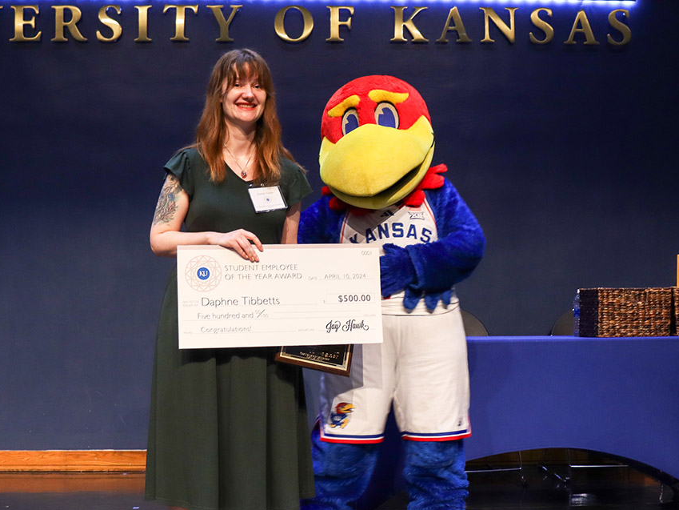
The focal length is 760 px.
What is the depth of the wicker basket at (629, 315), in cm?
308.8
